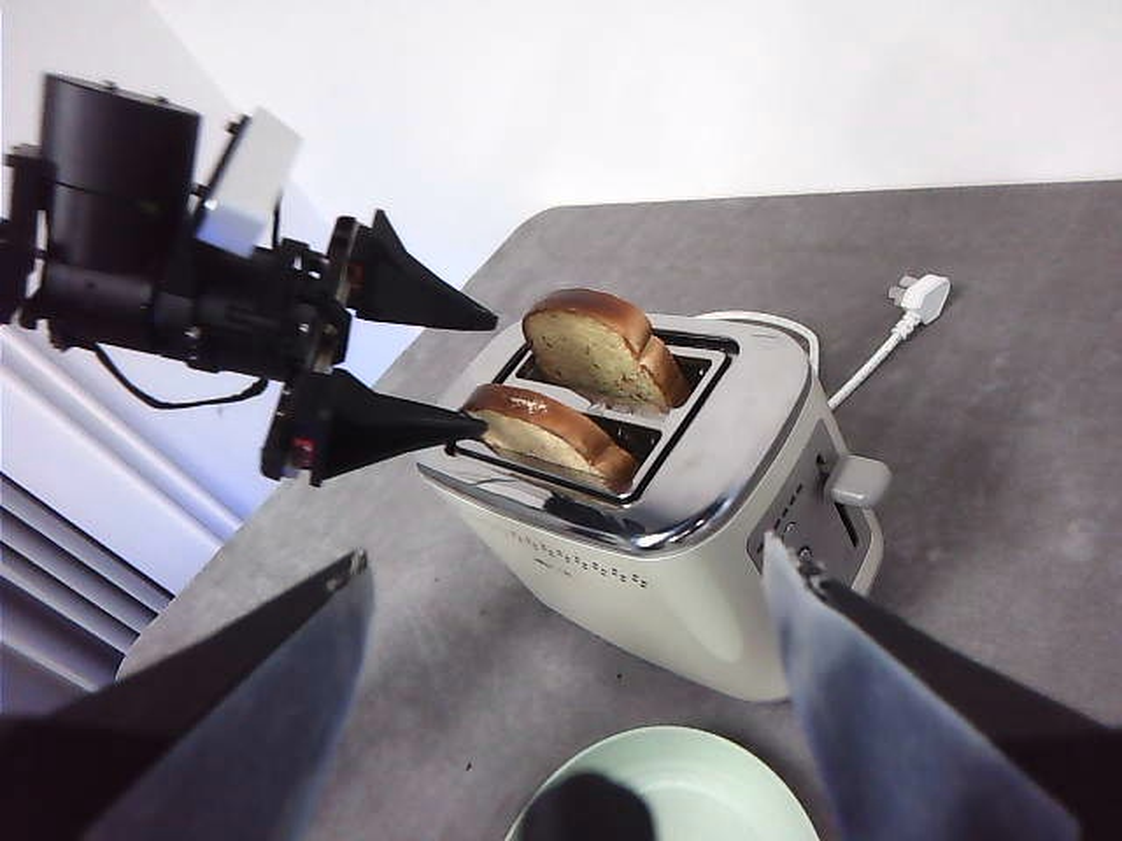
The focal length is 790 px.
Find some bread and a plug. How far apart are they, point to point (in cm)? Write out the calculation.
Bread: at (593, 342), depth ≈ 45.8 cm
Plug: at (921, 296), depth ≈ 62.1 cm
Offset in the image plane ≈ 26.5 cm
Depth offset = 62.1 - 45.8 = 16.3 cm
Straight-line distance = sqrt(offset in the image plane^2 + depth offset^2) = sqrt(26.5^2 + 16.3^2) = 31.1 cm
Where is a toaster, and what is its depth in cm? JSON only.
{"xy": [649, 561], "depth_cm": 37.8}
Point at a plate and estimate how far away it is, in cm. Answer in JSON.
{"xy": [707, 789], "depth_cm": 44.7}
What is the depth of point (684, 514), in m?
0.37
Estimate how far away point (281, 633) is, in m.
0.10
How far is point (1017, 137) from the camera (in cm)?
67.1
